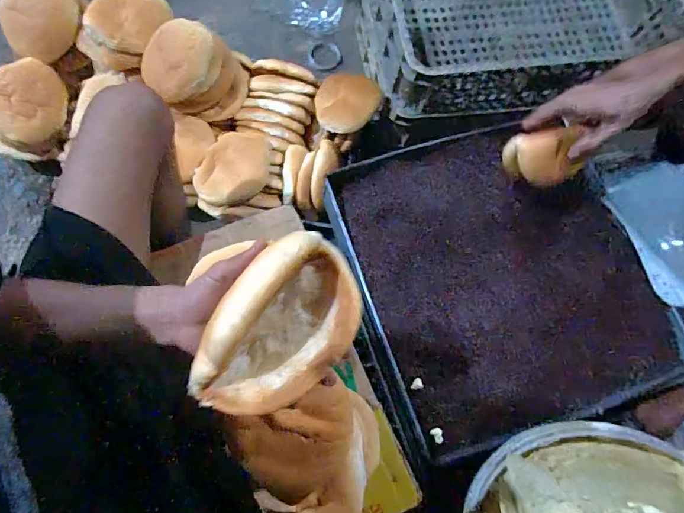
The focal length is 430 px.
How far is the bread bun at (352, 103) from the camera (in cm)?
96.0
